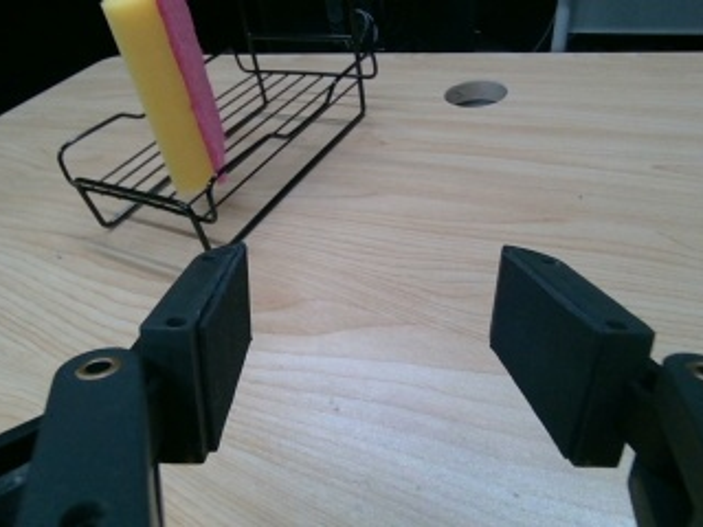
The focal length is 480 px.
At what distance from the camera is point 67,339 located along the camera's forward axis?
0.260 metres

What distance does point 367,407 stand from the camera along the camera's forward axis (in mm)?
201

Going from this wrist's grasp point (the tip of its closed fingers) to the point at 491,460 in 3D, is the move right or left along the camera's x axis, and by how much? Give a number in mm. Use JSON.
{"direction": "right", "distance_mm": 47}

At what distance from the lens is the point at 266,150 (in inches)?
15.13

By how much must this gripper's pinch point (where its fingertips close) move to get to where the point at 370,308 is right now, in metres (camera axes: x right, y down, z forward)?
(0.005, 0.016, 0.128)

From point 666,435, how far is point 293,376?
171 mm

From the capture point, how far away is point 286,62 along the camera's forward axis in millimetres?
529

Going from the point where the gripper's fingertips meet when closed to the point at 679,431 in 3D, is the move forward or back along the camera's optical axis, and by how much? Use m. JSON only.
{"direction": "back", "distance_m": 0.051}

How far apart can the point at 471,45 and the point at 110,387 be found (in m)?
1.665

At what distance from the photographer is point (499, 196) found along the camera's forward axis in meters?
0.291

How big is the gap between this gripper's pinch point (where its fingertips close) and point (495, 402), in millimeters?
109

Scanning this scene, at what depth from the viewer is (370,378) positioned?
0.691 ft

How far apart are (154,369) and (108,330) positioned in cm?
21.8

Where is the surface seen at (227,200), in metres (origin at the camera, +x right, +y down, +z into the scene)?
(-0.089, -0.045, 0.338)

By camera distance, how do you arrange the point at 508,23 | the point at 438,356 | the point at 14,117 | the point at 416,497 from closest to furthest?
the point at 416,497 < the point at 438,356 < the point at 14,117 < the point at 508,23

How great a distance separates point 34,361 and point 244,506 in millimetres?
156

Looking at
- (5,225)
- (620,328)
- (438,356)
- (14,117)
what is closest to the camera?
(620,328)

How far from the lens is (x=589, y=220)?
0.865 feet

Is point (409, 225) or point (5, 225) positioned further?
point (5, 225)

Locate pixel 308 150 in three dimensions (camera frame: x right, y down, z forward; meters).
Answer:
(-0.034, -0.088, 0.373)

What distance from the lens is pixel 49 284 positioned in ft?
0.983

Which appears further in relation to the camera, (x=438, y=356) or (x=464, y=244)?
(x=464, y=244)

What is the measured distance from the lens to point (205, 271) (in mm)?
87

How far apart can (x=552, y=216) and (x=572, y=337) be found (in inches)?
8.32

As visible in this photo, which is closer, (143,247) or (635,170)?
(635,170)

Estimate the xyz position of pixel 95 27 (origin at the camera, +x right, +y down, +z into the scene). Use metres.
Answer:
(-0.578, -0.534, 1.049)

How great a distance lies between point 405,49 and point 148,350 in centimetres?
203.6
